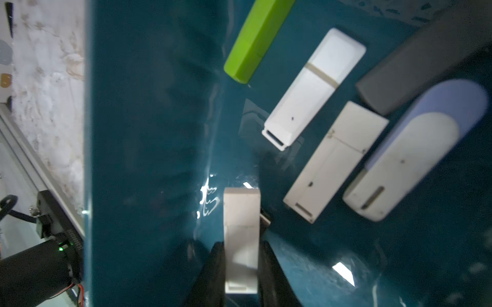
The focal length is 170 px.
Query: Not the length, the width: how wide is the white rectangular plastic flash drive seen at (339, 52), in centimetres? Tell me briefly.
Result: Probably around 1.8 cm.
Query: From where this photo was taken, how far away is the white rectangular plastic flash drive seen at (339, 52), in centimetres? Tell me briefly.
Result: The white rectangular plastic flash drive seen at (339, 52) sits about 7.5 cm away.
